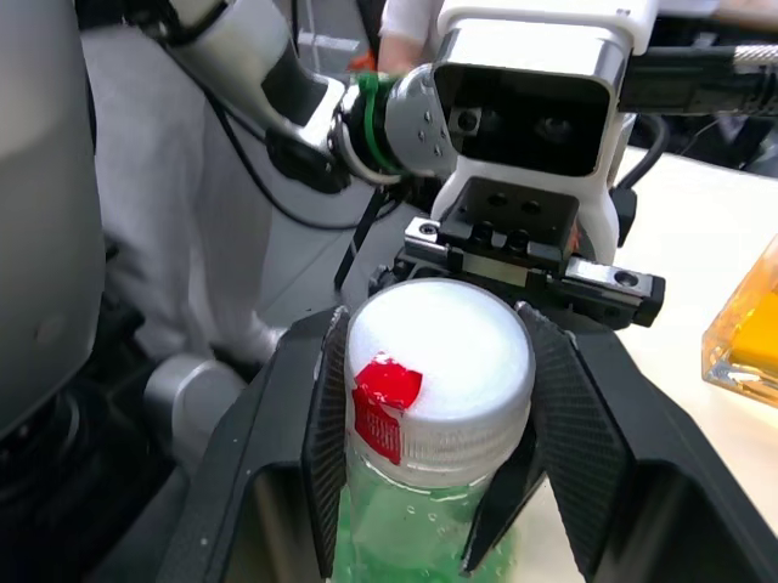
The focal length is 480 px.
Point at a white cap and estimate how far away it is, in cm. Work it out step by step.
Location: (446, 330)
Opposite edges: (440, 279), (440, 486)
Size in pixels = 486 - 279 = 207 px
Actual size ≈ 4.2 cm
Distance = focal length × actual size / size in pixels = 480 × 4.2 / 207 = 9.7 cm
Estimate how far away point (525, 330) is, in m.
0.093
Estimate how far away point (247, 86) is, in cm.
29.2
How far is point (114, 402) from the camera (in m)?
0.378
